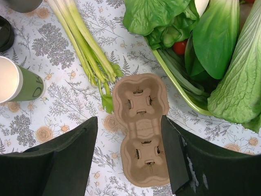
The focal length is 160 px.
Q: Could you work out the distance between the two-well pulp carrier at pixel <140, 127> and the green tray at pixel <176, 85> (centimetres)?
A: 10 cm
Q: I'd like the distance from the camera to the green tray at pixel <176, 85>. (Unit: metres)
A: 0.30 m
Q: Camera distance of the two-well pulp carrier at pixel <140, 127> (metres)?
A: 0.31 m
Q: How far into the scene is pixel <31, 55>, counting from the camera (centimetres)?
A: 41 cm
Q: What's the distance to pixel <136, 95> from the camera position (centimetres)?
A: 35 cm
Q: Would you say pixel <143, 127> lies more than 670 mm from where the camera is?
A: no
